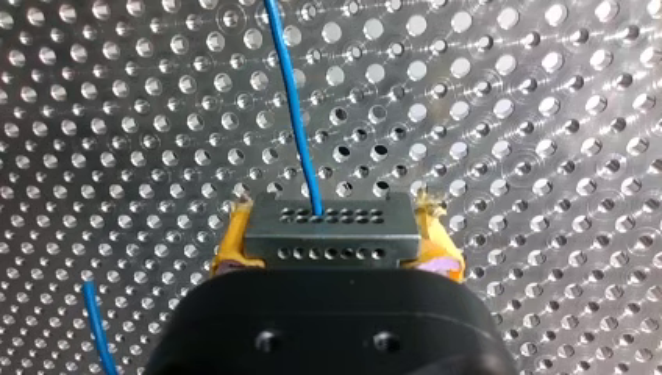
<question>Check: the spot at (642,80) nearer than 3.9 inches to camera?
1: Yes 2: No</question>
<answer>2</answer>
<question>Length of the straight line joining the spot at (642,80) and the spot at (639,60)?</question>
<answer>0.4 inches</answer>
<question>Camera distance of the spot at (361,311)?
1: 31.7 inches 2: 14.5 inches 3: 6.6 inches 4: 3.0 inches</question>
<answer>4</answer>
